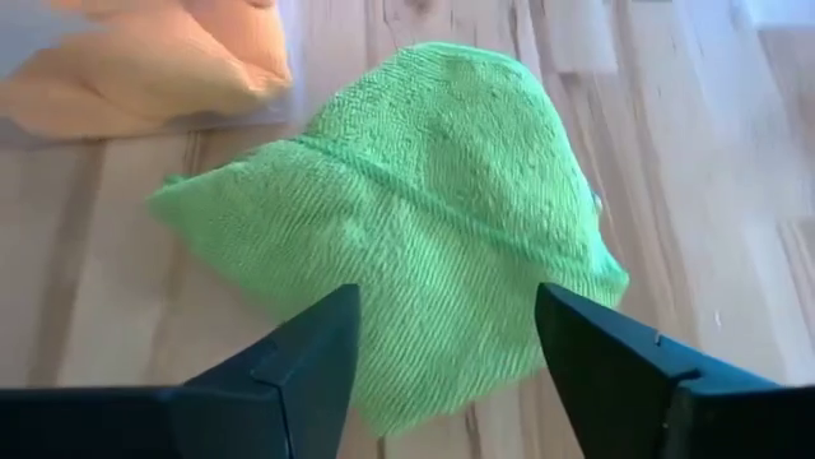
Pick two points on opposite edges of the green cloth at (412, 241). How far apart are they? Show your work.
Physical size: about 12.9 cm
Endpoints: (277, 318), (570, 153)
Apparent size = sqrt((570 - 277)^2 + (318 - 153)^2) = 336 px
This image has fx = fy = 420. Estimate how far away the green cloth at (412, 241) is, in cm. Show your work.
Depth = focal length * physical size / apparent size = 420 * 12.9 / 336 = 16.1 cm
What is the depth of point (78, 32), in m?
0.146
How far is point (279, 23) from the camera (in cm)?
18.8
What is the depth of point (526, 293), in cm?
14.0
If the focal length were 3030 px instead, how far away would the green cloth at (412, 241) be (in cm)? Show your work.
Depth = focal length * physical size / apparent size = 3030 * 12.9 / 336 = 116.3 cm
